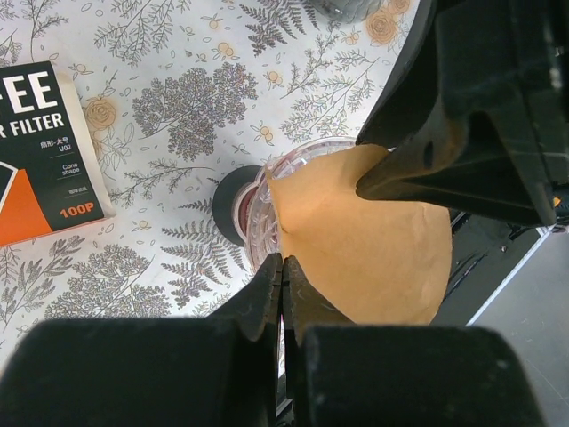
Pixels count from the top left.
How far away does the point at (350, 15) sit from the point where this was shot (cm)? 38.3 cm
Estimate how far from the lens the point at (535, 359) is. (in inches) 21.7 in
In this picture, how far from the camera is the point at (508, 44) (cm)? 6.0 cm
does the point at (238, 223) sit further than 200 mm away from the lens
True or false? True
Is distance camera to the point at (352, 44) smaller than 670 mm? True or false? True
